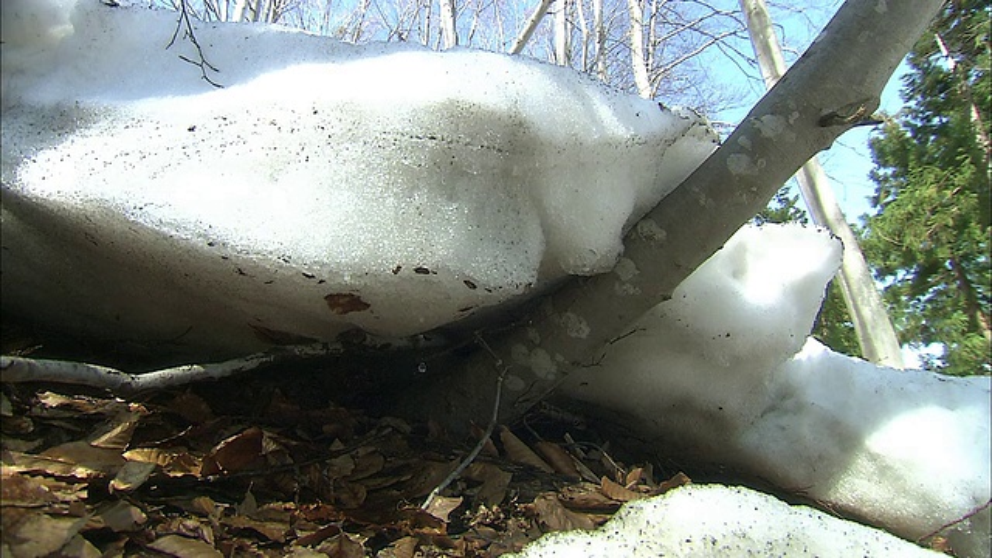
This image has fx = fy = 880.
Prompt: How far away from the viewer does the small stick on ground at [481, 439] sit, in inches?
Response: Approximately 38.0 in

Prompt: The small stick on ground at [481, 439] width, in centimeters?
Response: Approximately 0.7 cm

